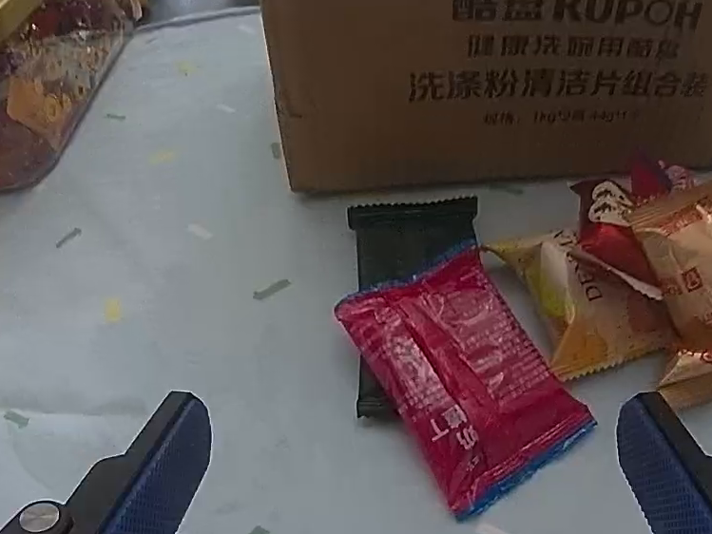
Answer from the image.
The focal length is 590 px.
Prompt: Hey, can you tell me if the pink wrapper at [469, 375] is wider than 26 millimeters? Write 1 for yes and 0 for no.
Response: 1

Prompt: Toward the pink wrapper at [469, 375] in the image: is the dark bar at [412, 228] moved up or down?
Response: down

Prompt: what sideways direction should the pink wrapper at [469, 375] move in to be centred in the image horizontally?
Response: left

